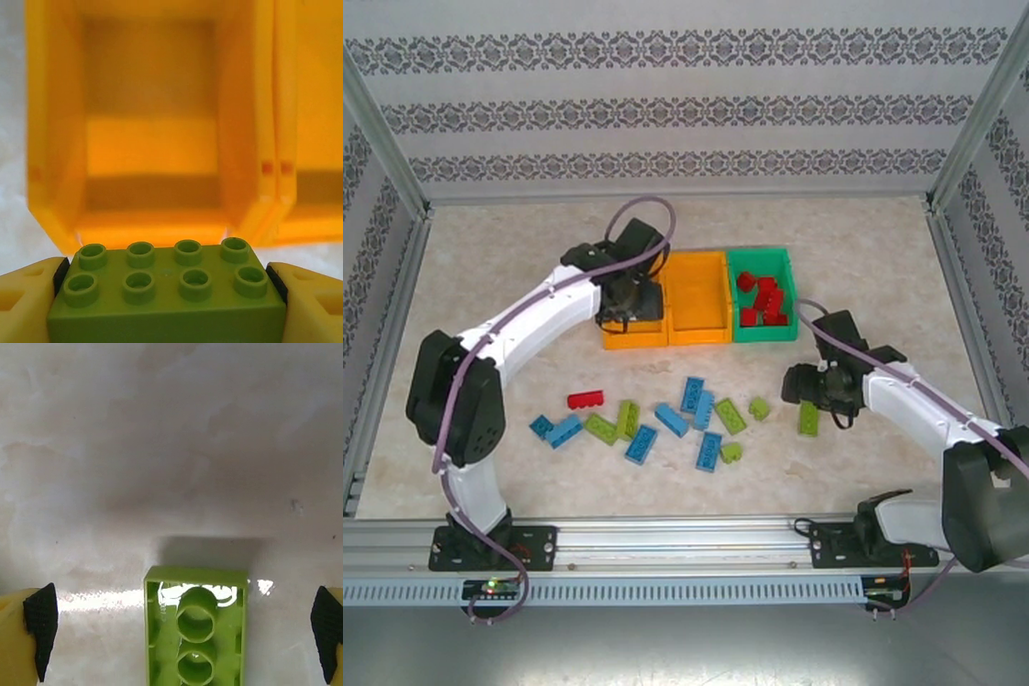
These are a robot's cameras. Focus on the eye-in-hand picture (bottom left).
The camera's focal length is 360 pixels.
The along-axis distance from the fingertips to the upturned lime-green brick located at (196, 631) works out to 1.3 cm.
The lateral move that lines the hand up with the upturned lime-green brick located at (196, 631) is 0.5 cm right.
